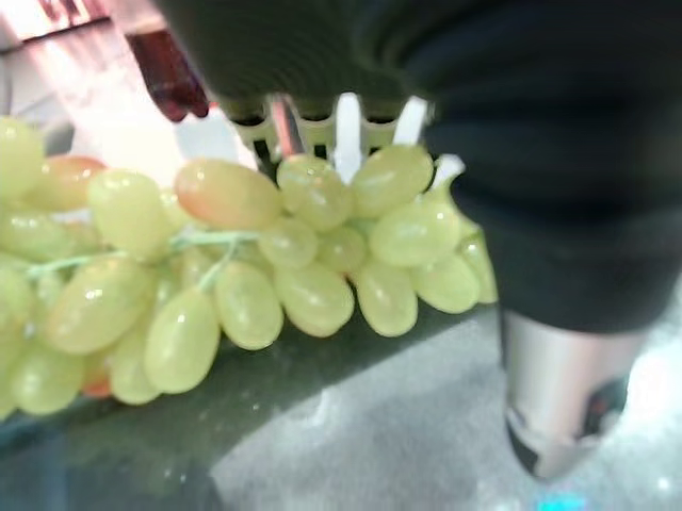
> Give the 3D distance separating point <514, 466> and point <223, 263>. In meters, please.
It's about 0.119 meters.
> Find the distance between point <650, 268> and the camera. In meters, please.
Estimated at 0.061 meters.
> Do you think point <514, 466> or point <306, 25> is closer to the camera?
I'd say point <306, 25>.
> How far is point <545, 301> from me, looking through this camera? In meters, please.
Somewhere near 0.068 meters.
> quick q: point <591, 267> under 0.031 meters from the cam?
No.
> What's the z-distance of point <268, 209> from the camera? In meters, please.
Looks like 0.113 meters.
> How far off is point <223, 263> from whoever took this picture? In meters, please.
I'd estimate 0.121 meters.
